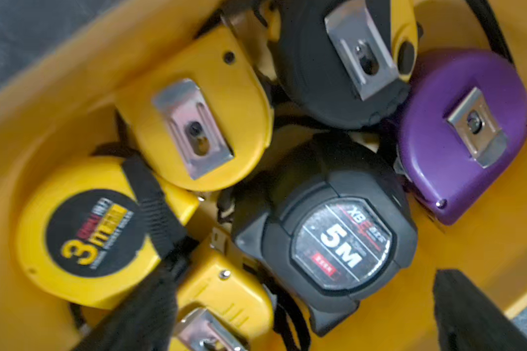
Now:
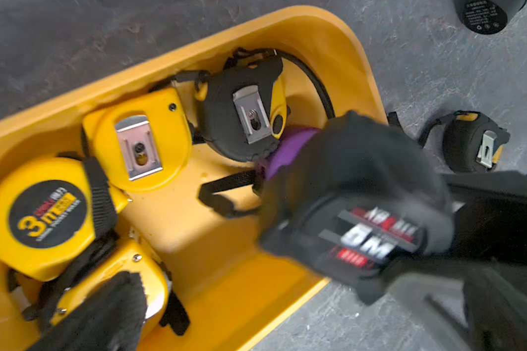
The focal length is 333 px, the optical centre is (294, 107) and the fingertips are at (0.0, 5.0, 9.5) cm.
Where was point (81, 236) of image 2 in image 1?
[144, 256]
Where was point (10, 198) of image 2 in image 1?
[43, 220]
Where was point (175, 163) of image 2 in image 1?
[251, 143]
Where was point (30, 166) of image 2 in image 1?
[61, 174]
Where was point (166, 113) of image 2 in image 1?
[222, 68]
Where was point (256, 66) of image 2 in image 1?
out of view
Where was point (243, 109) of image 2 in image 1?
[345, 43]
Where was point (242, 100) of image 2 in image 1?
[341, 29]
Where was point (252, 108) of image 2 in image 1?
[360, 39]
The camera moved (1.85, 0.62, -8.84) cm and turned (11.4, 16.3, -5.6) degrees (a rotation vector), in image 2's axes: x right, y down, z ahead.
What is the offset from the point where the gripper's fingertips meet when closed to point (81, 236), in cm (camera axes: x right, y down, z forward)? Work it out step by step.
In image 1: (144, 256)
Lens distortion: small
Without the rotation = (144, 256) rotated by (-11.4, -16.3, 5.6) degrees = (-49, 365)
Disparity in x = -49 − 81 = -130 px
Pixels from centre = -49 − 294 = -343 px
Depth = (focal length × move right − pixels from centre × move ahead) ÷ disparity = (333 × 1.85 − (-343) × (-8.84)) ÷ (-130) = (616.05 − 3032.12) ÷ (-130) = -2416.07 ÷ (-130) = 18.6 cm
Right of the camera ≈ -12.0 cm
Down from the camera ≈ 6.8 cm
From the fingertips = (right, down, depth) − fingertips = (-12.0, 6.8, 18.6) − (0.0, 5.0, 9.5) = (-12.0, 1.8, 9.1) cm
Between the fingers? no
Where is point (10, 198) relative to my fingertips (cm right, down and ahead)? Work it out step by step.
In image 1: (43, 220)
Lens distortion: small
Without the rotation = (43, 220) rotated by (-11.4, -16.3, 5.6) degrees = (-221, 316)
Disparity in x = -221 − 10 = -231 px
Pixels from centre = -221 − 294 = -515 px
Depth = (focal length × move right − pixels from centre × move ahead) ÷ disparity = (333 × 1.85 − (-515) × (-8.84)) ÷ (-231) = (616.05 − 4552.6) ÷ (-231) = -3936.55 ÷ (-231) = 17.0 cm
Right of the camera ≈ -14.6 cm
Down from the camera ≈ 4.4 cm
From the fingertips = (right, down, depth) − fingertips = (-14.6, 4.4, 17.0) − (0.0, 5.0, 9.5) = (-14.6, -0.6, 7.5) cm
Between the fingers? no
